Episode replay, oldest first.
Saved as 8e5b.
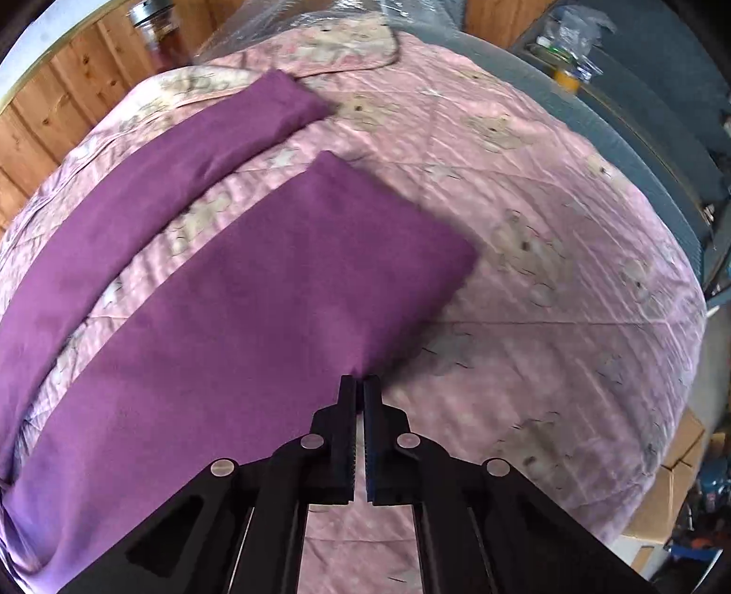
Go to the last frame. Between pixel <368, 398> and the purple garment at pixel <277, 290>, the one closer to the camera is pixel <368, 398>.
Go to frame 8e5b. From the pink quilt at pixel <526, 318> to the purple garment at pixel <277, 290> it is 14 centimeters.
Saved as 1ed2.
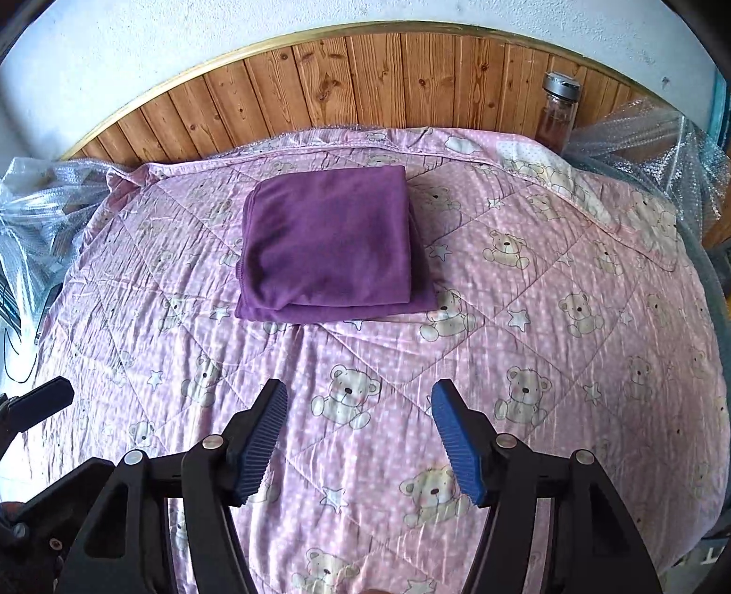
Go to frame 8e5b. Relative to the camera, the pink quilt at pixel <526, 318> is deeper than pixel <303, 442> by 8 centimeters.
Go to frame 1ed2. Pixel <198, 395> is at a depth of 27 centimeters.
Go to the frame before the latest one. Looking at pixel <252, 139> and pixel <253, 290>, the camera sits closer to pixel <253, 290>.
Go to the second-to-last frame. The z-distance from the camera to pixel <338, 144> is 20 centimeters.
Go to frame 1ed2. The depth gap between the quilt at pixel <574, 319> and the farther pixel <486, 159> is 14 centimeters.
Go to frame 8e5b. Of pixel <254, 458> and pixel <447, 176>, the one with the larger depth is pixel <447, 176>.
